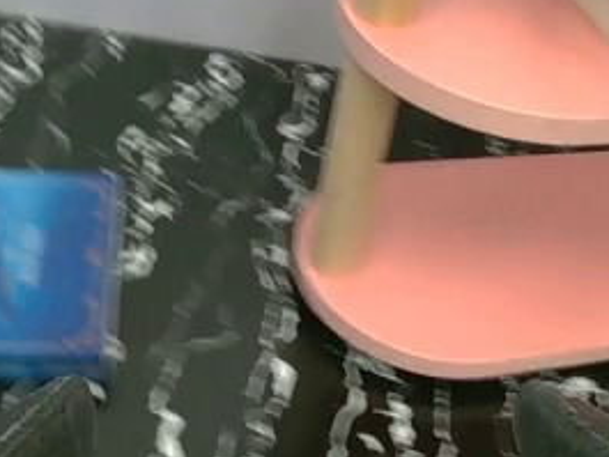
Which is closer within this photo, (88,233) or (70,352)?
(70,352)

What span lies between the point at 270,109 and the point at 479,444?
0.327 metres

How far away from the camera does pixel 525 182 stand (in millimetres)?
628

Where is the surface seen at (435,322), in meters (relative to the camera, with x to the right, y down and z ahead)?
(0.076, 0.055, 0.520)

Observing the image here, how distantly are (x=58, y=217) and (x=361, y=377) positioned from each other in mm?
204

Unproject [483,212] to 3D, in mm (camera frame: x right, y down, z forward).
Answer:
(120, -10, 599)

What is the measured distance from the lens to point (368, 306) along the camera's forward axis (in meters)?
0.521

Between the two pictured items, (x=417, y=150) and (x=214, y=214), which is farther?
(x=417, y=150)

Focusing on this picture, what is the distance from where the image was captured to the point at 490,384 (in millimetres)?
526

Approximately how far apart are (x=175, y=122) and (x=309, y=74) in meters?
0.134

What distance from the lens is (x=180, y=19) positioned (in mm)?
750

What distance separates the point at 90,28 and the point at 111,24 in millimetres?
17

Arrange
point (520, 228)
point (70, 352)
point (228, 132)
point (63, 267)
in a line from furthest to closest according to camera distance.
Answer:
point (228, 132) > point (520, 228) > point (63, 267) > point (70, 352)

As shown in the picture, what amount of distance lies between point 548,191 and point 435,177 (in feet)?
0.264

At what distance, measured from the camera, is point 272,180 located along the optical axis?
642 millimetres

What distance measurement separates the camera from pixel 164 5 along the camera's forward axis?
74.1cm

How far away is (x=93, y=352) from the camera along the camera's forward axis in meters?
0.474

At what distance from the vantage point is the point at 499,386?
526 millimetres

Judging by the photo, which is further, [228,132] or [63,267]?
[228,132]

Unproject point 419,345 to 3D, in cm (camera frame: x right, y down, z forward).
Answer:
(6.5, 6.7, 50.4)

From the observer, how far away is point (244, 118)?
0.692 meters

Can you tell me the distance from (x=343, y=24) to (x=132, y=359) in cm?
21.9

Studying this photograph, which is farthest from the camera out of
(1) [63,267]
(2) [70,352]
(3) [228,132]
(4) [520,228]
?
(3) [228,132]
